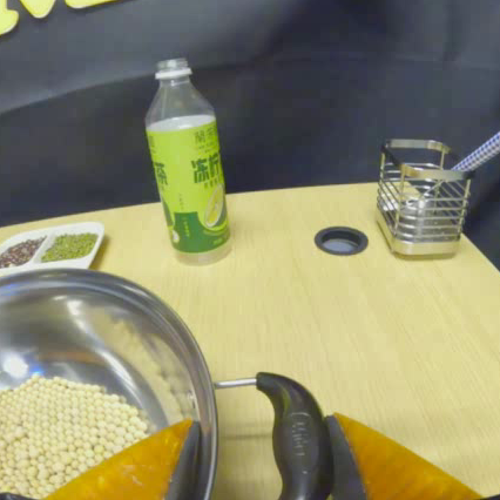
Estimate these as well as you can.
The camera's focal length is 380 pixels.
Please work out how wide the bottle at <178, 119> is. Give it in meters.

Approximately 0.060 meters.

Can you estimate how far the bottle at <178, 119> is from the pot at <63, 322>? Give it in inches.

Approximately 8.0 inches.

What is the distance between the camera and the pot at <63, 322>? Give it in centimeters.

Approximately 22.3 centimeters.

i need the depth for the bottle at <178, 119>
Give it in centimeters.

Approximately 28.5 centimeters.

